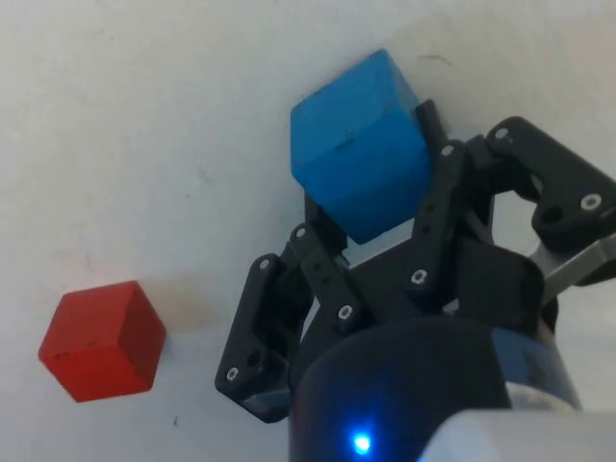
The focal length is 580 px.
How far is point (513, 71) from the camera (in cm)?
27.8
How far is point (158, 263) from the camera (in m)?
0.356
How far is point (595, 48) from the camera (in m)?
0.272
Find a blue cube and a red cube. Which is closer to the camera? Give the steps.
Blue cube: pixel (360, 159), depth ≈ 22.3 cm
Red cube: pixel (101, 346), depth ≈ 33.0 cm
Depths: 22.3 < 33.0
Answer: blue cube
